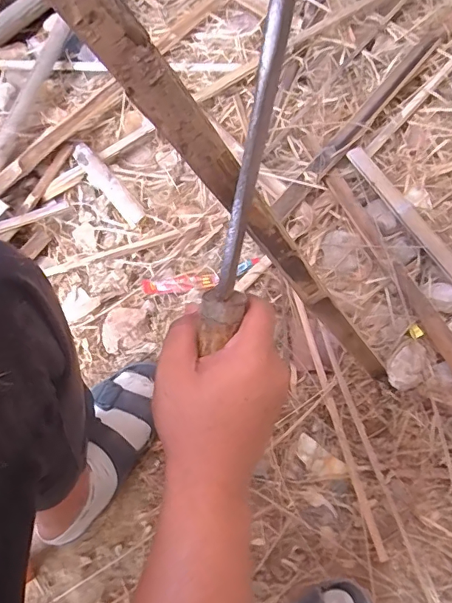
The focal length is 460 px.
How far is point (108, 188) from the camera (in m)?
0.746
